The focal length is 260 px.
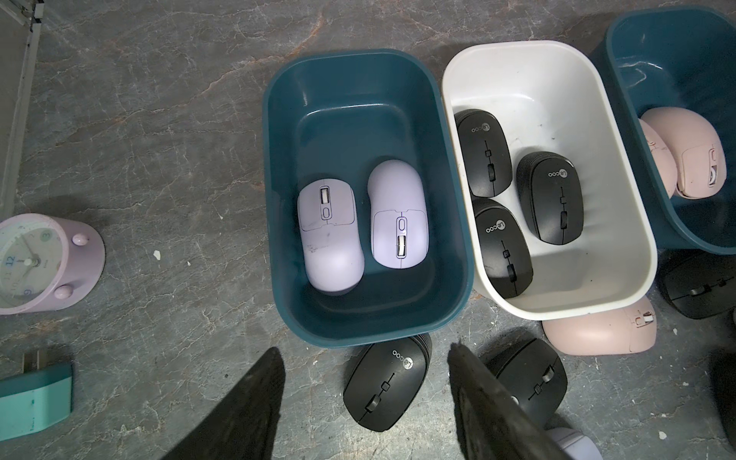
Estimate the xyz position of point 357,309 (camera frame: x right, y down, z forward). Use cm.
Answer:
(-1.0, 8.4, 26.1)

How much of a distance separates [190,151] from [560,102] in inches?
16.62

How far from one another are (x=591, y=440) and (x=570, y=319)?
0.099 m

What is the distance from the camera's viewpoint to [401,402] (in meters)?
0.227

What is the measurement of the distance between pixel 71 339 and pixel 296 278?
22.9 cm

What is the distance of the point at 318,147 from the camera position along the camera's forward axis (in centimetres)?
29.3

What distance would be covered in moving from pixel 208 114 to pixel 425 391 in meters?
0.369

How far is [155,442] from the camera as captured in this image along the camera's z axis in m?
0.235

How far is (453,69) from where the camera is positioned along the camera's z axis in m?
0.253

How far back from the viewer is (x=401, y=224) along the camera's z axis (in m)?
0.248

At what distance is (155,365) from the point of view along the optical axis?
0.247 meters

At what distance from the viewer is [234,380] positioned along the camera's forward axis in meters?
0.248

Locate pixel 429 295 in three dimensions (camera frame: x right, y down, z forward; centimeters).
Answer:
(6.2, 7.1, 25.9)

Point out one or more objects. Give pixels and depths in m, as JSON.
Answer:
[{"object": "teal box", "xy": [275, 191], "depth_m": 0.226}]

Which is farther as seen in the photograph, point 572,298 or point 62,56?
point 62,56

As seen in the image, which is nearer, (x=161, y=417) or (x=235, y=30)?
(x=161, y=417)

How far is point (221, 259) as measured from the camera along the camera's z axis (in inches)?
10.61
